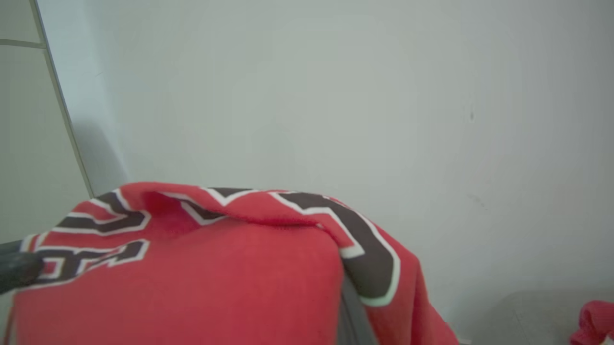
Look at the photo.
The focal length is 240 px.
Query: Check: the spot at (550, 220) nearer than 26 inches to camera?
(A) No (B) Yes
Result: B
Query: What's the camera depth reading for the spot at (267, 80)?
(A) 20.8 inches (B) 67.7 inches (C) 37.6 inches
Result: A
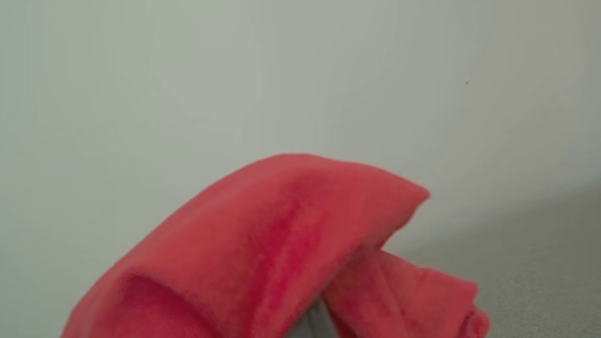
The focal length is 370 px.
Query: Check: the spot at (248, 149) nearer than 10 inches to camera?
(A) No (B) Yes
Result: A
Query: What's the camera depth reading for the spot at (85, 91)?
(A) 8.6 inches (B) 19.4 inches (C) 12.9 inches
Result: B
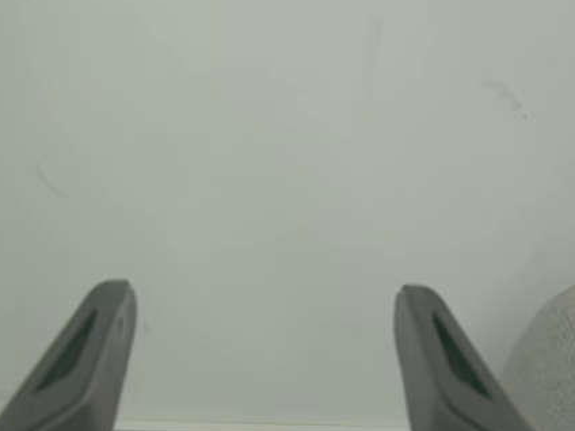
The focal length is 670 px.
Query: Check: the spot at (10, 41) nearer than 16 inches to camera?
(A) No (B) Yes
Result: A
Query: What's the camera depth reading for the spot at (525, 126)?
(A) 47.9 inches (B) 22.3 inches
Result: B
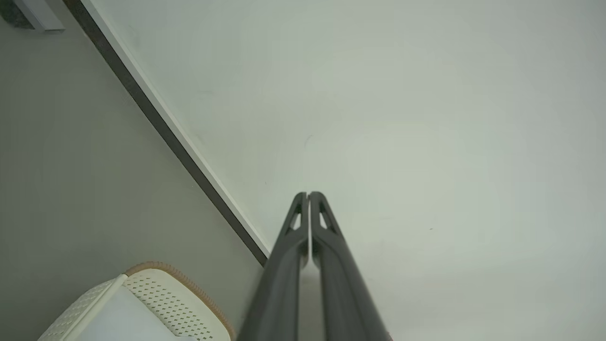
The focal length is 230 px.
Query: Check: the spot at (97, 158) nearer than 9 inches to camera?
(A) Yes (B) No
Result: B
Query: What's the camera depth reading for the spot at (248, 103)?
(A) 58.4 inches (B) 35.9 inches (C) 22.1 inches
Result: C
